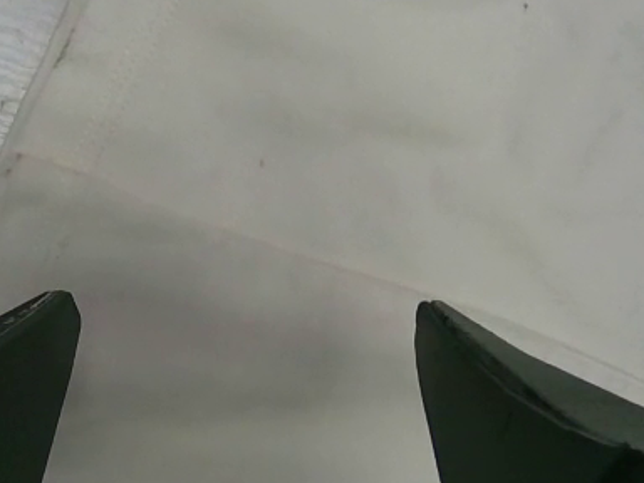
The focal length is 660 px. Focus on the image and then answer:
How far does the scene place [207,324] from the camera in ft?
0.62

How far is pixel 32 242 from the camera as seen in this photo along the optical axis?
169 mm

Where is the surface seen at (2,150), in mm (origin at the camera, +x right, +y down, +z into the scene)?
(-83, -24, 165)

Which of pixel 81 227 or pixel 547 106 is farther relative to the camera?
pixel 547 106

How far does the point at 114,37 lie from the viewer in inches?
6.88

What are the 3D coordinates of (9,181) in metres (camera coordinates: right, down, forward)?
(-0.082, -0.016, 0.166)

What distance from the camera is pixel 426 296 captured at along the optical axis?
0.711ft

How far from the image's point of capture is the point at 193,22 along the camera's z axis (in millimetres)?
183

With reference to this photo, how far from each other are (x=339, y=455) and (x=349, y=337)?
37mm

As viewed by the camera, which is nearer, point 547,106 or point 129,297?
point 129,297

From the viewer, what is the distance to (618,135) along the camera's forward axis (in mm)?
243

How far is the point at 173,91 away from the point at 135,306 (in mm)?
61

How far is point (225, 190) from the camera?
0.19m

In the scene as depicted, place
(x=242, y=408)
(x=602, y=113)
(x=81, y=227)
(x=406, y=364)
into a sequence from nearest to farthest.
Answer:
(x=81, y=227), (x=242, y=408), (x=406, y=364), (x=602, y=113)

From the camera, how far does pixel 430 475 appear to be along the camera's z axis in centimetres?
22.1

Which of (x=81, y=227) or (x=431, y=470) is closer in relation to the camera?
(x=81, y=227)

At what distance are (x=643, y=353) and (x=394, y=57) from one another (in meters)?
0.14

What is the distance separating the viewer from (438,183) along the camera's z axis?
8.51 inches

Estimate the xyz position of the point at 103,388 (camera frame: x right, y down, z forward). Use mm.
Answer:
(-61, 41, 179)

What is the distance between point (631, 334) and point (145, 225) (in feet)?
0.59

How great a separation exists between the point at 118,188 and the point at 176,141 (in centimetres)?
2.1

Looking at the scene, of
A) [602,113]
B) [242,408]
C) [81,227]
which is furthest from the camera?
[602,113]

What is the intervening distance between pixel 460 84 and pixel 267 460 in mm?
133
